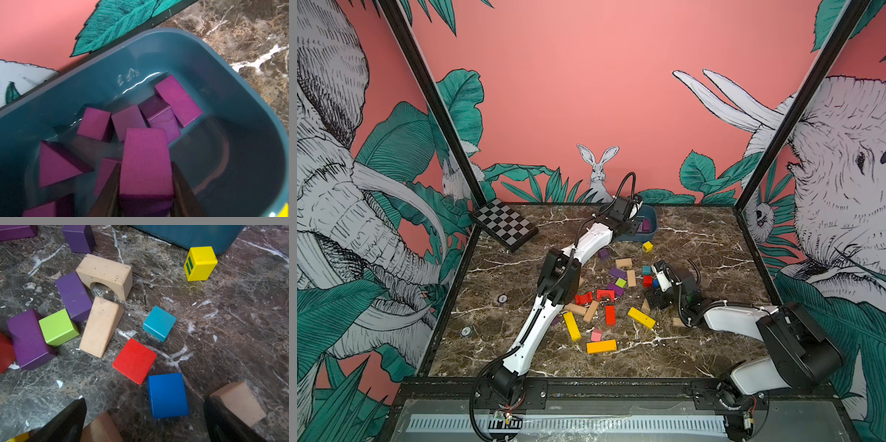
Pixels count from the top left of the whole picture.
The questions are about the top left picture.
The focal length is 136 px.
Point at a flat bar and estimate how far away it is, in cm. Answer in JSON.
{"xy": [178, 100], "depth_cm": 16.6}
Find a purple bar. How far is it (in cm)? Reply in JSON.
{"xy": [145, 159], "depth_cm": 8.2}
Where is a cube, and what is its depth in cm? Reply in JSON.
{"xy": [95, 125], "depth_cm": 14.4}
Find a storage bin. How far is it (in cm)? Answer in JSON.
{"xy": [197, 58], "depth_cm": 14.3}
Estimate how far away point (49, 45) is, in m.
0.200
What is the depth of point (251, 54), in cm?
20.2
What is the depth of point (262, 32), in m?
0.216
